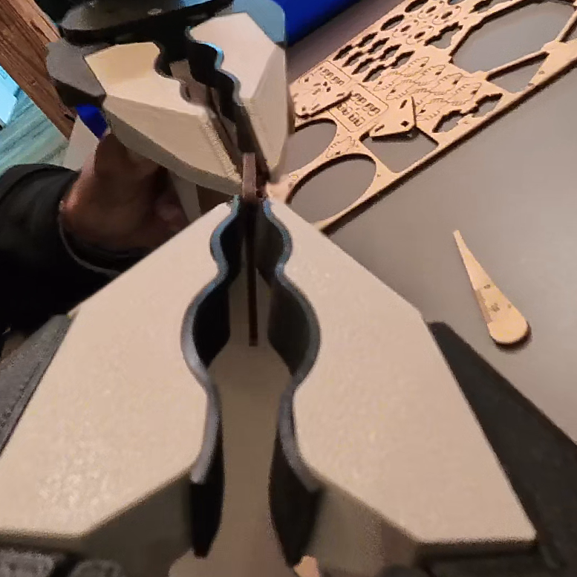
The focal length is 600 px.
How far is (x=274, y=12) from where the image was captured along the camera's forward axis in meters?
0.221

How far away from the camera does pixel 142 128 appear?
173 millimetres

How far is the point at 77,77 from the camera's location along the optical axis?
198mm

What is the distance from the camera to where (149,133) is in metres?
0.171

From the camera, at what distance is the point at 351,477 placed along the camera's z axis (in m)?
0.072

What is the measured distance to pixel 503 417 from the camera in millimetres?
81

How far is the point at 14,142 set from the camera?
4.542 meters

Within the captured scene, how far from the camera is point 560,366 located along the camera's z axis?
0.184 meters
